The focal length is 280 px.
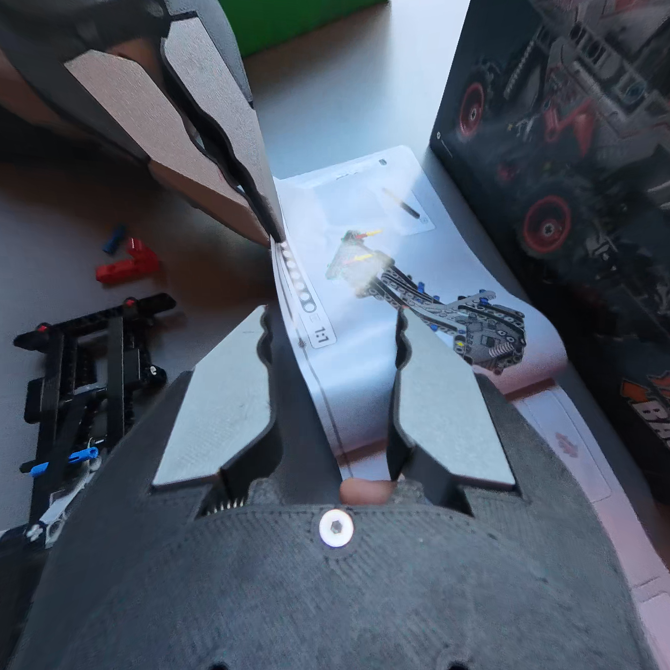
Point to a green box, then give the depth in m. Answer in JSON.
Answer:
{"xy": [290, 21], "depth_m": 0.255}

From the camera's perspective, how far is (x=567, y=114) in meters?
0.120

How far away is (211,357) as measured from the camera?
0.319 ft

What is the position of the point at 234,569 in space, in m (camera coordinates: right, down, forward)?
(-0.016, 0.037, 0.045)

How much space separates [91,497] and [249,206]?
0.426ft

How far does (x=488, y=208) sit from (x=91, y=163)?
0.303 metres

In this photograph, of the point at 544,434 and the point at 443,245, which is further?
the point at 443,245

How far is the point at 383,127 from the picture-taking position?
0.748 ft

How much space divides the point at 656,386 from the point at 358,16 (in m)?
0.390

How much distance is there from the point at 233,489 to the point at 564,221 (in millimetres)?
178

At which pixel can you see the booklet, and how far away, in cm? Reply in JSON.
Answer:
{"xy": [363, 370], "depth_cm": 14.1}

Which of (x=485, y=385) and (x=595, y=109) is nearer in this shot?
(x=485, y=385)

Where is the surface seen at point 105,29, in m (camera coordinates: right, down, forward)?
(-0.097, -0.129, 0.119)

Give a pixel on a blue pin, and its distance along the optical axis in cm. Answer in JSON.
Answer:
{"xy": [114, 239], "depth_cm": 19.3}

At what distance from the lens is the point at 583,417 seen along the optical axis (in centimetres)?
15.2

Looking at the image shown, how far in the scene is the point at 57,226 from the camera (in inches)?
8.05

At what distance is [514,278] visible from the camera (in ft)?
0.590

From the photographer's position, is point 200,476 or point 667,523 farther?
point 667,523

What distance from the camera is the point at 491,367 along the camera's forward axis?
14.3 centimetres

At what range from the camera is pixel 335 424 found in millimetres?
136
